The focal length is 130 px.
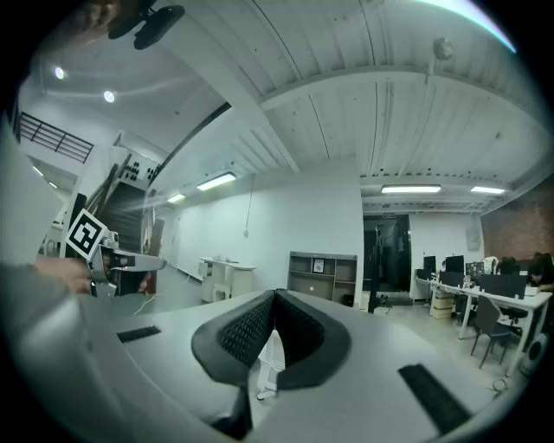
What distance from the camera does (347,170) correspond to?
1.860 meters

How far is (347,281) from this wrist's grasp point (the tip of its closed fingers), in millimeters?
1718

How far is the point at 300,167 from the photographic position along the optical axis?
7.479 feet

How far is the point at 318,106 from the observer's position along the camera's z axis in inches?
47.38

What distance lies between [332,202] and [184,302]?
284.3 centimetres

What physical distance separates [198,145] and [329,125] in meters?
2.120

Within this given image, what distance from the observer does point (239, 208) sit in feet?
9.009

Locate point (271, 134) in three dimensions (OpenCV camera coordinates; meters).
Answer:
(-0.064, -1.124, 1.464)

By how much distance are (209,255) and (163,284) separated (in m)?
1.210

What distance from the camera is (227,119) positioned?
140.8 cm

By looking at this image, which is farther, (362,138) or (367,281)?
(367,281)

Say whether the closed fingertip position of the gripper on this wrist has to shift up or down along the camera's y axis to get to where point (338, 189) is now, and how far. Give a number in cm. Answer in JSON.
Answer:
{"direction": "up", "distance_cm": 57.8}

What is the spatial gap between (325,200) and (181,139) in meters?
2.915

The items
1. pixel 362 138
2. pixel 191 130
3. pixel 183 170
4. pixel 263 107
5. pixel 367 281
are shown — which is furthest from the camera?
pixel 183 170

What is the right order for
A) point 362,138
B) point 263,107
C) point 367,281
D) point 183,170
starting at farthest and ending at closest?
point 183,170 → point 367,281 → point 362,138 → point 263,107

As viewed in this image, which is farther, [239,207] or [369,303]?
[239,207]

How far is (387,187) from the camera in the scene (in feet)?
6.008

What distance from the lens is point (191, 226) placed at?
3575mm

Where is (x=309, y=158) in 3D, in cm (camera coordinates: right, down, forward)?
(59.0, -115.3, 215.4)

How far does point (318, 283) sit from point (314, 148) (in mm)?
2052

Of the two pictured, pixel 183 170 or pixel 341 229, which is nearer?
pixel 341 229

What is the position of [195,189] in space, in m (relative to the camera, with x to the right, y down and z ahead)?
(-2.436, -1.025, 3.479)

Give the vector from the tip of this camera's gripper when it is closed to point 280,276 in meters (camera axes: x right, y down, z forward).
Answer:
(0.063, 0.775, 1.829)

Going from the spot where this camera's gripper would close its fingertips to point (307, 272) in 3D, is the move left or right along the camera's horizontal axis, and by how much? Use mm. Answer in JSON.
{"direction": "right", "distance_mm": 440}

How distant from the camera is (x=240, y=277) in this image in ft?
5.693

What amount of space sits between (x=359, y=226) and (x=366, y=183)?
54.01 inches

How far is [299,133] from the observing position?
5.422ft
